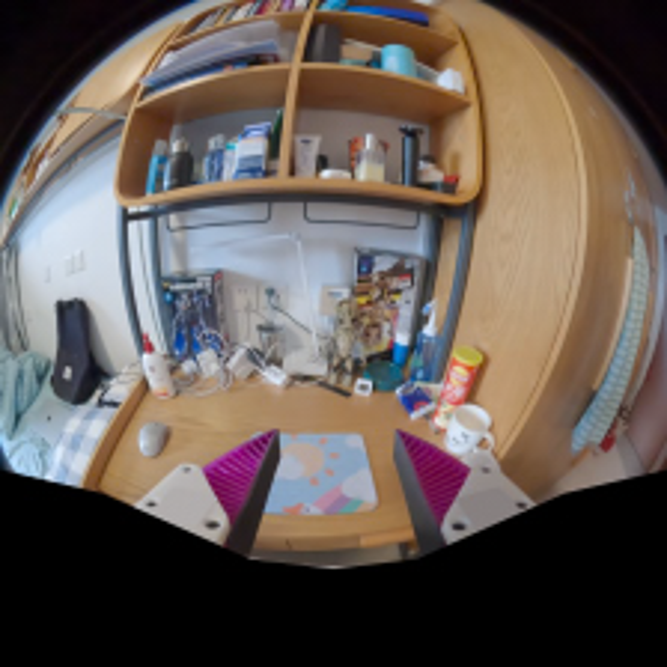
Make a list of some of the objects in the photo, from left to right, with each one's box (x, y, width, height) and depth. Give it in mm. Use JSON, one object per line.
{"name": "white computer mouse", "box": [140, 423, 30, 36], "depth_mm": 463}
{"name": "black bottle", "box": [164, 137, 30, 54], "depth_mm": 414}
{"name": "blue spray bottle", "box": [202, 134, 24, 48], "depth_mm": 453}
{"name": "white desk lamp", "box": [214, 232, 114, 143], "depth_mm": 827}
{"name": "pastel mouse pad", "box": [265, 432, 113, 83], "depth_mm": 473}
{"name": "white tube", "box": [295, 134, 27, 42], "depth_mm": 444}
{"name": "black bottle", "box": [399, 125, 24, 63], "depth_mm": 421}
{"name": "blue spray bottle", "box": [411, 301, 27, 80], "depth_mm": 757}
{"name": "red chip canister", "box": [432, 345, 50, 87], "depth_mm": 503}
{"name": "white mug", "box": [444, 405, 50, 51], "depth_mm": 502}

